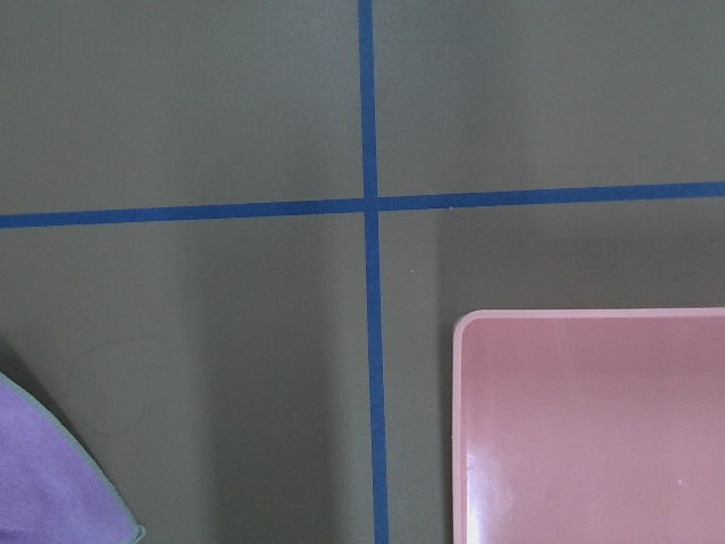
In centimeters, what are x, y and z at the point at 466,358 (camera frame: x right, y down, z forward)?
(7.1, 6.2, 36.6)

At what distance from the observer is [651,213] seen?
1.183 ft

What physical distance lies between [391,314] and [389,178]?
9.7 centimetres

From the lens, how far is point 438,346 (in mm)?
371

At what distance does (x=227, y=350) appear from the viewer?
38.2cm

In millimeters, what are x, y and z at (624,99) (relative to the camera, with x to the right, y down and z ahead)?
(181, -119, 362)

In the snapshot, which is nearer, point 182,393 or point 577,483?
point 577,483

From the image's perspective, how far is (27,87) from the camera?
395mm

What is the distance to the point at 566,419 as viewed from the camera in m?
0.36

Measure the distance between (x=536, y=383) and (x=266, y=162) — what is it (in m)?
0.25

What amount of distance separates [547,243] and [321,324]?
0.557 feet

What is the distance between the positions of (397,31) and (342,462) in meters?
0.31

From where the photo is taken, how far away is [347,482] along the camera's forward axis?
374mm

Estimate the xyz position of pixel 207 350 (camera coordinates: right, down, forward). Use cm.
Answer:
(-11.4, 5.9, 38.3)

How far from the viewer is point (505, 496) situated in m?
0.36

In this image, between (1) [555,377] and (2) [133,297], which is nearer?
(1) [555,377]

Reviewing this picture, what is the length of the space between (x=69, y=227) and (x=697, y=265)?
0.45 m

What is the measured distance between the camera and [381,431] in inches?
14.68

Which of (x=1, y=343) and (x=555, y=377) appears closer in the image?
(x=555, y=377)

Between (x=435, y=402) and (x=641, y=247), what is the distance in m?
0.18

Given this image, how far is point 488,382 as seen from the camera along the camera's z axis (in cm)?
36.5
